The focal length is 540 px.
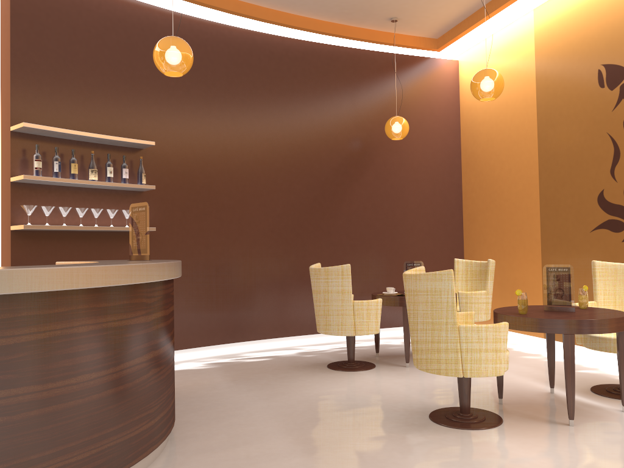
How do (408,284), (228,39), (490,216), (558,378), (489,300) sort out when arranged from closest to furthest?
(408,284), (558,378), (489,300), (228,39), (490,216)

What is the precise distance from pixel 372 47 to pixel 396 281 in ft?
10.4

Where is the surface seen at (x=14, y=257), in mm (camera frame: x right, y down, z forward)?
(-2587, 204, 4707)

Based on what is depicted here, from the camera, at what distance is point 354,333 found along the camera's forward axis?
16.5 feet

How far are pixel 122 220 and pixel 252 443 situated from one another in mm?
3062

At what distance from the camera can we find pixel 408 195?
733cm

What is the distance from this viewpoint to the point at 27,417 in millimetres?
2226

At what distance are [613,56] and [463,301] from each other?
2.80 metres

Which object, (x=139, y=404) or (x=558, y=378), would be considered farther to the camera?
(x=558, y=378)

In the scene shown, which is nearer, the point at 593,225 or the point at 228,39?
the point at 593,225

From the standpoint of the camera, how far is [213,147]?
6157mm

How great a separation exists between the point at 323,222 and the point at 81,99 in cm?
310

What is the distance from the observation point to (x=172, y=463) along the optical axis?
9.70ft

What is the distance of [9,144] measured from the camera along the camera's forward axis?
4723 mm

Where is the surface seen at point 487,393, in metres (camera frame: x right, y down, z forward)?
(1.37, 1.25, 4.23)

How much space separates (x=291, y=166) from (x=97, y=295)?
437 centimetres

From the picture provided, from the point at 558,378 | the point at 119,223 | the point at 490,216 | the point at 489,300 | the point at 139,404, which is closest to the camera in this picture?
the point at 139,404

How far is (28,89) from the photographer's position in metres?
4.84

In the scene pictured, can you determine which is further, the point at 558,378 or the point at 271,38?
the point at 271,38

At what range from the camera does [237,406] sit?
4.01 m

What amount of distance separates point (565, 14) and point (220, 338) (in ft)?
16.9

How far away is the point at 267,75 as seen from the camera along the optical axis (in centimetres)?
656

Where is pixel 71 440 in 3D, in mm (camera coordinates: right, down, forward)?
(-1057, 907, 2376)
